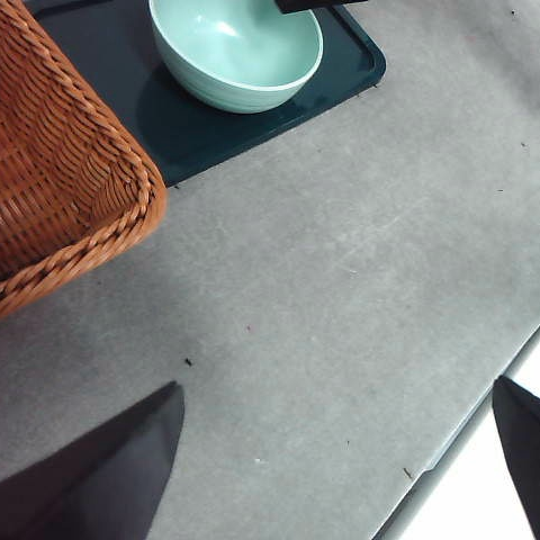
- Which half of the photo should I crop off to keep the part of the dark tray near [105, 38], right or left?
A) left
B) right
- B
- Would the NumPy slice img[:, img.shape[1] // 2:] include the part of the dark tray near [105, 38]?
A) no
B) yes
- A
